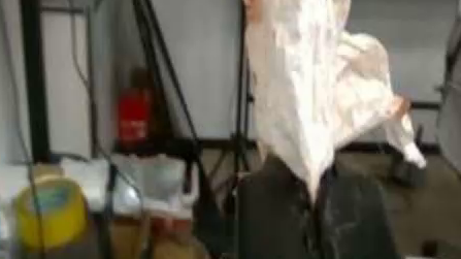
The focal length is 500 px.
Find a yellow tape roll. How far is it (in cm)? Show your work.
Pixel: (58, 194)
Endpoints: (47, 178), (55, 247)
Apparent size = √((55 - 47)² + (247 - 178)²) = 69 px
True size ≈ 12.5 cm
Distance = focal length · true size / apparent size = 500 · 12.5 / 69 = 90.6 cm
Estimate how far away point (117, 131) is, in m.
2.58
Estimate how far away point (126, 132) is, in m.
2.63
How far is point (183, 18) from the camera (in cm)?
279.2
